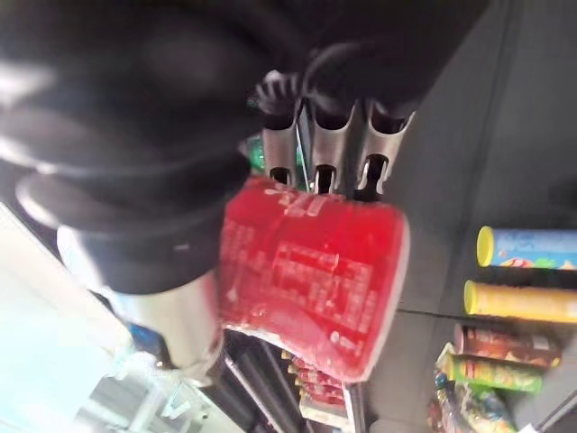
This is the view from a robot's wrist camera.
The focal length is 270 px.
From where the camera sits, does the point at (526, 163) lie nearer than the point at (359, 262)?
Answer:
No.
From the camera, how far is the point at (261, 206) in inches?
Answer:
About 3.8 inches.
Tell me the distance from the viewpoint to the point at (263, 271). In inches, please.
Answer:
About 3.5 inches.
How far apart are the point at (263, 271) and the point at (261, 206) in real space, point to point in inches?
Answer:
About 0.9 inches.
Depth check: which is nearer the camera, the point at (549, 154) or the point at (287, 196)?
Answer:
The point at (287, 196).
